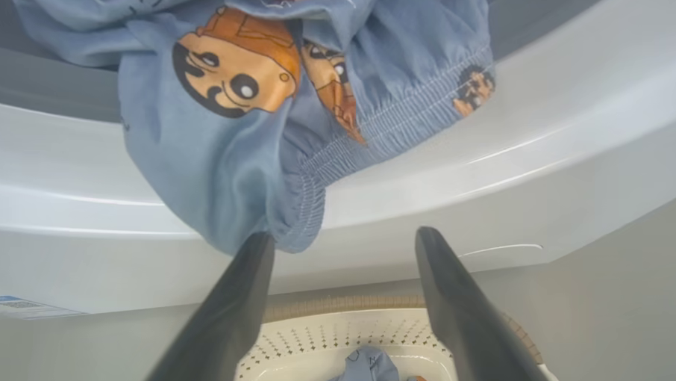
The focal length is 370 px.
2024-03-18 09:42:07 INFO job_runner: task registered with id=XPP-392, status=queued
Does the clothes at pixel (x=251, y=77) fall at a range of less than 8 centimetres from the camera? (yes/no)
no
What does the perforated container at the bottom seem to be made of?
Cream-coloured plastic
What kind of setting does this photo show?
It looks like a laundry area, with a white appliance above a basket.
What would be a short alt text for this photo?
Gripper near cartoon-print clothing at a washing machine
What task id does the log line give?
XPP-392
